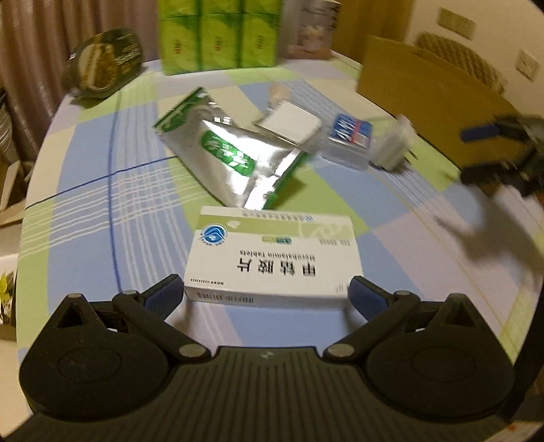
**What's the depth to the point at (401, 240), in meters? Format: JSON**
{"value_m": 0.221}

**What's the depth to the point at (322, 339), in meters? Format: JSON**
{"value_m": 0.158}

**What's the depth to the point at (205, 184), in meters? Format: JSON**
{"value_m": 0.235}

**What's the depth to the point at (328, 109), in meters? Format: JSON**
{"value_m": 0.385}

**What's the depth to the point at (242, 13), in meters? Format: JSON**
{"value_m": 0.383}

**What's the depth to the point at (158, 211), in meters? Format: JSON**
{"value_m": 0.220}

